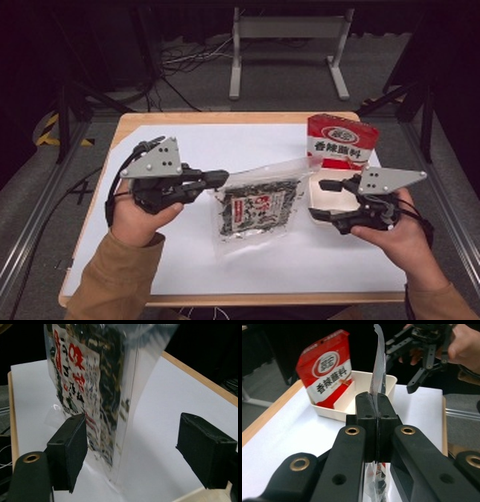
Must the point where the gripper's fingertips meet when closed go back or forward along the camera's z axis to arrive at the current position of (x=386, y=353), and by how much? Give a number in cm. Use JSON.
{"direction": "forward", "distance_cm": 18.2}

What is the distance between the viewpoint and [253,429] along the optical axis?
0.504 m

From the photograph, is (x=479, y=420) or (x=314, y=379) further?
(x=479, y=420)

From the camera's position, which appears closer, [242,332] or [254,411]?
[242,332]

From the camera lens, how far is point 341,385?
48.6 cm

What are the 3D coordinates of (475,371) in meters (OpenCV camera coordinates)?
(0.264, -0.096, 0.373)

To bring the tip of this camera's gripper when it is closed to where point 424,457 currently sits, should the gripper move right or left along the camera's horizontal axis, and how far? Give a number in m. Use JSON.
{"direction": "right", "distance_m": 0.020}

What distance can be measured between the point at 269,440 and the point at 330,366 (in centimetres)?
27.0

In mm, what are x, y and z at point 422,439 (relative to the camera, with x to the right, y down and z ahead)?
(27, 12, 71)

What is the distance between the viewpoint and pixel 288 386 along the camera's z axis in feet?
6.135

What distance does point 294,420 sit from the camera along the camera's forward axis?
0.500 metres

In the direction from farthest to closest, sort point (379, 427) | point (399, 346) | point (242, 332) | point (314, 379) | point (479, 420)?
point (479, 420) > point (242, 332) > point (314, 379) > point (399, 346) > point (379, 427)

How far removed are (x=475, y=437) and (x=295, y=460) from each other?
1.432m

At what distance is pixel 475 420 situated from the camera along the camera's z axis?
1296 mm

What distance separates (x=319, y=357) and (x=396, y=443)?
0.360 meters

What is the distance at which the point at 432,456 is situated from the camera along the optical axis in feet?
0.198

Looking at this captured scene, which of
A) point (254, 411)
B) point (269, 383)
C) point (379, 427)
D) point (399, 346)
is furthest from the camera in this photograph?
point (269, 383)

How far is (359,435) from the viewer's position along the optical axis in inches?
2.94

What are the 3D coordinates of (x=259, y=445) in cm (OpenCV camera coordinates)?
(-28.0, 8.9, 44.0)

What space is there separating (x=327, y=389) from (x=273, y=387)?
1746 mm

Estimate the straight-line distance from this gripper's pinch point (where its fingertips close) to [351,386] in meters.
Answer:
0.404

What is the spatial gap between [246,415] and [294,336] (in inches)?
36.56

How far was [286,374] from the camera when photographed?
152.1 centimetres

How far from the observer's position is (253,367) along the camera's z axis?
7.130 feet

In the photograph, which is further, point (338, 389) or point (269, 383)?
point (269, 383)

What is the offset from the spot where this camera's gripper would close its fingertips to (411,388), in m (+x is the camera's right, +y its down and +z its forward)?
(0.075, -0.033, 0.146)

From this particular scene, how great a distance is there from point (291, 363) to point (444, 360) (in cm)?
151.5
